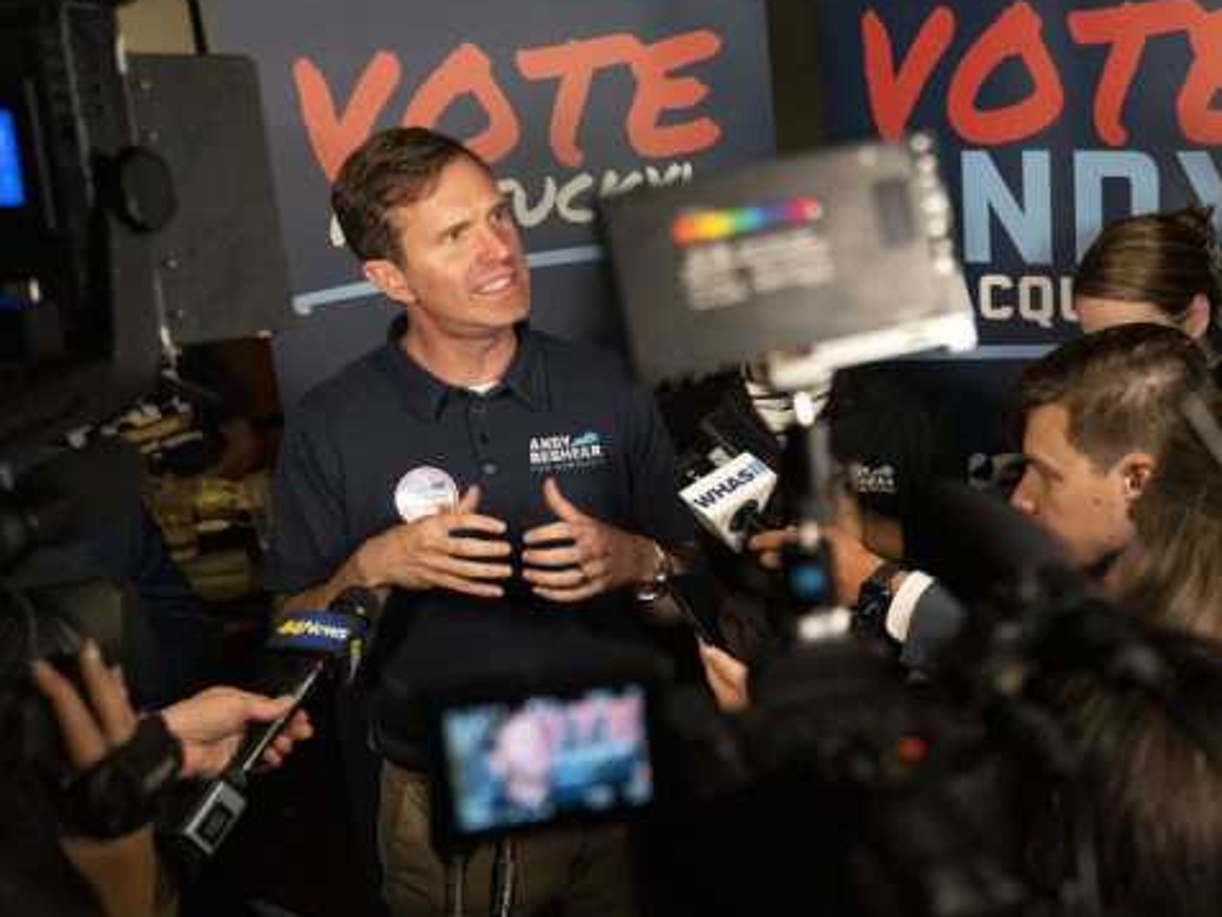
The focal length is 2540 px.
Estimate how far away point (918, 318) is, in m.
1.714
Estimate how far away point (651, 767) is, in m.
1.738
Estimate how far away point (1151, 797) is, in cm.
172.1
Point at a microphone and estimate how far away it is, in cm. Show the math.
Pixel: (318, 654)
Edge pixels: (193, 849), (362, 587)
Apparent size = sqrt((362 - 193)**2 + (849 - 587)**2) = 312 px
Real size ~ 30.1 cm
Depth = focal length * real size / apparent size = 2540 * 30.1 / 312 = 245.0 cm
